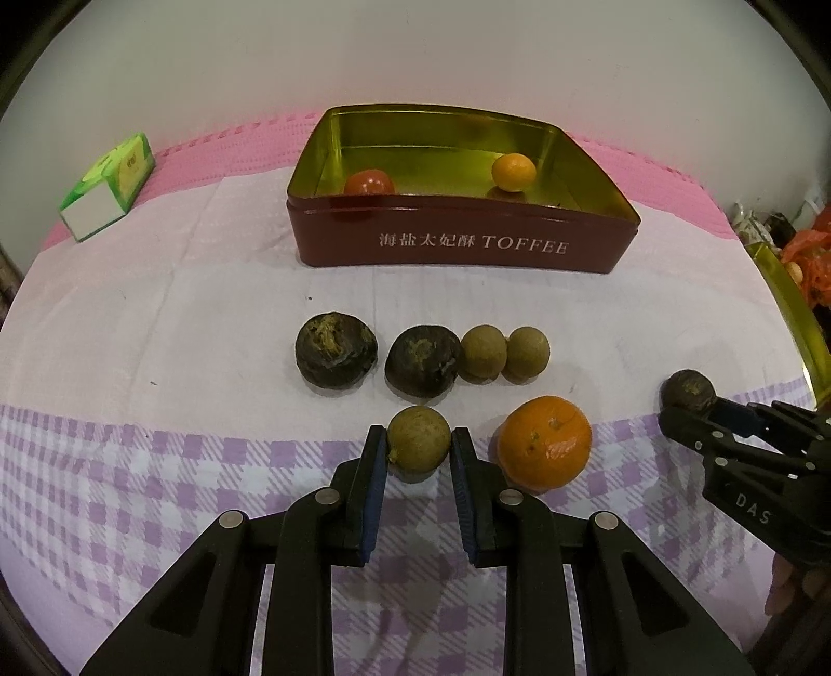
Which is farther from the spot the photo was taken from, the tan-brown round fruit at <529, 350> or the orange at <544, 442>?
the tan-brown round fruit
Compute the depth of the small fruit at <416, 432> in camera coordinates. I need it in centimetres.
about 11.0 cm
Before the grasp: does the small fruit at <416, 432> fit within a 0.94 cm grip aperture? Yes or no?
no
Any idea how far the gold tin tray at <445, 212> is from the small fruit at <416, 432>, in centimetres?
about 11.6 cm
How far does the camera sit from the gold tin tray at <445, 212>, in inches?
about 6.3 in
